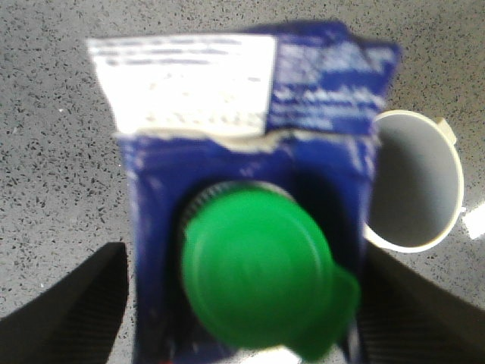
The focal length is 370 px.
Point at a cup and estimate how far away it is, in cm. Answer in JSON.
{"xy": [417, 201], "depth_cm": 24.8}
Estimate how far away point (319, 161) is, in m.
0.093
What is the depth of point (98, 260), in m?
0.095
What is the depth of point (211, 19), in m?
0.302
